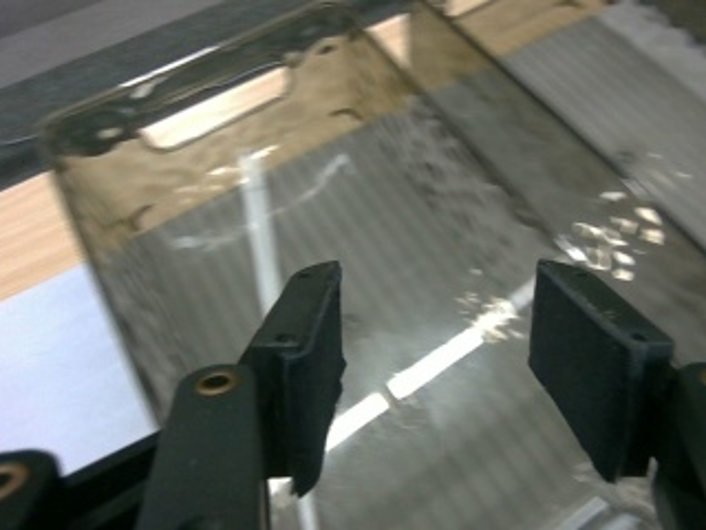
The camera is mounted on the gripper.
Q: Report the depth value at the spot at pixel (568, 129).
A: 19.5 centimetres
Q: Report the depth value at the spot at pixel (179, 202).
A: 28.8 centimetres
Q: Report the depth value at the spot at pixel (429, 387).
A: 22.5 centimetres
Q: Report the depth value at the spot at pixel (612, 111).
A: 28.8 centimetres
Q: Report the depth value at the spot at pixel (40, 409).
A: 24.5 centimetres
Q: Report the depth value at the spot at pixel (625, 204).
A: 18.7 centimetres
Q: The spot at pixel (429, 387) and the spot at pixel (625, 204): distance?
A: 11.9 centimetres
